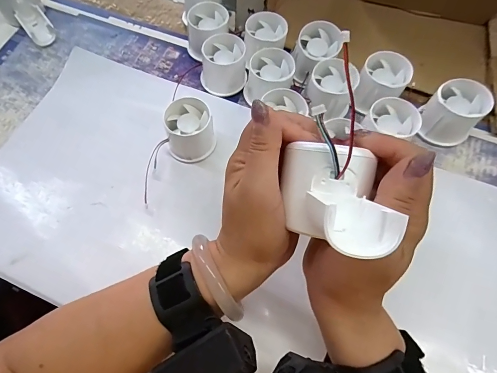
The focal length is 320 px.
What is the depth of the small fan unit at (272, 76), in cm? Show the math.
Endpoints: (260, 49), (260, 99)
Real size ≈ 5.9 cm
Apparent size = 99 - 49 = 50 px
Depth = focal length × real size / apparent size = 320 × 5.9 / 50 = 37.8 cm
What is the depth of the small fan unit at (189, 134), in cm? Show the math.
Endpoints: (189, 96), (189, 163)
Real size ≈ 7.5 cm
Apparent size = 163 - 96 = 67 px
Depth = focal length × real size / apparent size = 320 × 7.5 / 67 = 35.8 cm
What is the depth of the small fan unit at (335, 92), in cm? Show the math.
Endpoints: (350, 62), (328, 119)
Real size ≈ 7.0 cm
Apparent size = √((350 - 328)² + (119 - 62)²) = 61 px
Depth = focal length × real size / apparent size = 320 × 7.0 / 61 = 36.7 cm
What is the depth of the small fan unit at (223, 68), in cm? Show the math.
Endpoints: (223, 33), (223, 97)
Real size ≈ 7.8 cm
Apparent size = 97 - 33 = 64 px
Depth = focal length × real size / apparent size = 320 × 7.8 / 64 = 39.0 cm
